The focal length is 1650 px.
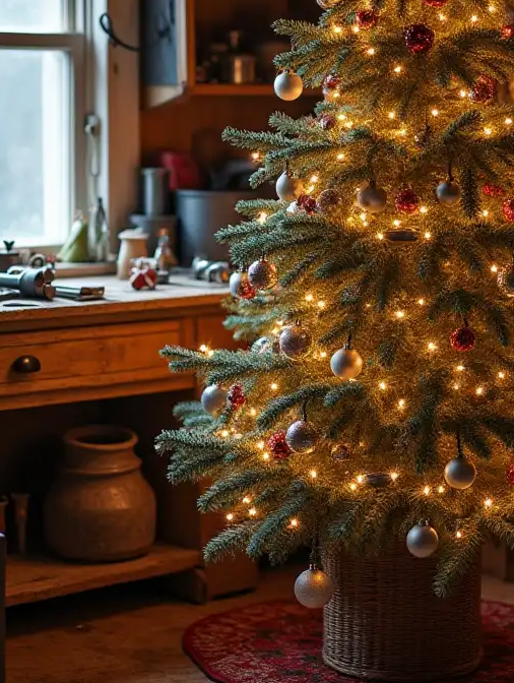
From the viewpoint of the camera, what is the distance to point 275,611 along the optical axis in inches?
187

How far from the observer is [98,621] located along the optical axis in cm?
471

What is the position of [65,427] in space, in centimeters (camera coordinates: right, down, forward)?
(-60, 27, 516)

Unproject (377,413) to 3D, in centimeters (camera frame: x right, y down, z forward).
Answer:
(29, 17, 396)

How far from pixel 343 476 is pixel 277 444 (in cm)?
18

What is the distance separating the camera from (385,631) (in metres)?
4.14

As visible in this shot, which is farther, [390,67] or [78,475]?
[78,475]

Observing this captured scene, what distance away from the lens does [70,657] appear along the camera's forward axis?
4.38 metres

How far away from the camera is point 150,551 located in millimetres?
4865

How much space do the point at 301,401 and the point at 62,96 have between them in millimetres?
1686

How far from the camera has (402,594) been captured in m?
4.12

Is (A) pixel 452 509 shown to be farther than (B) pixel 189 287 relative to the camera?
No

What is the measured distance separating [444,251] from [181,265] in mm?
1504

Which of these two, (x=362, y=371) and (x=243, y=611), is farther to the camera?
(x=243, y=611)

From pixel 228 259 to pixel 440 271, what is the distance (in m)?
1.29

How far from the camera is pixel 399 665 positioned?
4.15 m

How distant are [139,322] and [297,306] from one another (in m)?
0.66

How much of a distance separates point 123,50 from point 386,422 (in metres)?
1.80

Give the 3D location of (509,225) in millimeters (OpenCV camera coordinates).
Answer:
(606, -279, 3959)

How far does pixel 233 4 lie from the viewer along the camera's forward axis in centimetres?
543

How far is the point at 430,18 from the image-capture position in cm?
400
